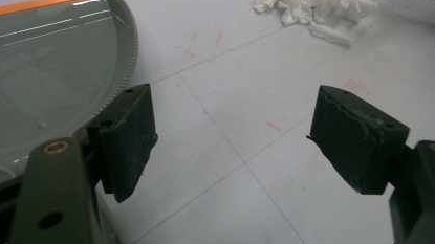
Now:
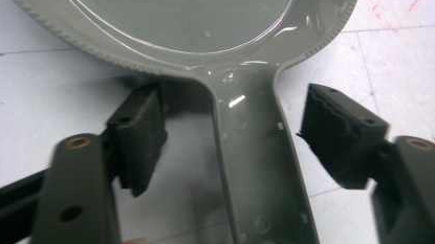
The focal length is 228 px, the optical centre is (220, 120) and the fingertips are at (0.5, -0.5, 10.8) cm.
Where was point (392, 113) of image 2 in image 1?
[227, 119]
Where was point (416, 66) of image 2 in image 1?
[235, 78]
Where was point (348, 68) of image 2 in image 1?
[179, 101]
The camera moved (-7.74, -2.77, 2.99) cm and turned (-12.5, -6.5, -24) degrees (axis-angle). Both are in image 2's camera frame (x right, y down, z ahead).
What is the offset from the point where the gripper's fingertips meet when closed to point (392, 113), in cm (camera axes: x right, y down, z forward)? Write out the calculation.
In image 1: (227, 119)
Lens distortion: small
Without the rotation = (227, 119) rotated by (12.5, 6.5, 24) degrees = (263, 78)
Parallax in x = 263 - 392 = -129 px
Pixels from centre = 263 - 220 = 43 px
Depth = (focal length × move right - pixels from centre × move ahead) / parallax = (228 × (-7.74) - 43 × 2.99) / (-129) = (-1764.72 - 128.57) / (-129) = -1893.29 / (-129) = 14.7 cm
Right of the camera = (x - centre x) × depth / focal length = (392 - 220) × 14.7 / 228 = 11.1 cm
Down from the camera = (y - centre y) × depth / focal length = (113 - 120) × 14.7 / 228 = -0.5 cm
Offset = (right, down, depth) - fingertips = (11.1, -0.5, 14.7) - (0.5, -0.5, 10.8) = (10.6, 0.0, 3.9) cm
Would closing now pinch that exact spot? no
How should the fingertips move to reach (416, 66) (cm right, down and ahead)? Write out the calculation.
In image 1: (235, 78)
Lens distortion: small
Without the rotation = (235, 78) rotated by (12.5, 6.5, 24) degrees = (291, 40)
Parallax in x = 291 - 416 = -125 px
Pixels from centre = 291 - 220 = 71 px
Depth = (focal length × move right - pixels from centre × move ahead) / parallax = (228 × (-7.74) - 71 × 2.99) / (-125) = (-1764.72 - 212.29) / (-125) = -1977.01 / (-125) = 15.8 cm
Right of the camera = (x - centre x) × depth / focal length = (416 - 220) × 15.8 / 228 = 13.6 cm
Down from the camera = (y - centre y) × depth / focal length = (66 - 120) × 15.8 / 228 = -3.7 cm
Offset = (right, down, depth) - fingertips = (13.6, -3.7, 15.8) - (0.5, -0.5, 10.8) = (13.1, -3.2, 5.0) cm
Would closing now pinch that exact spot? no
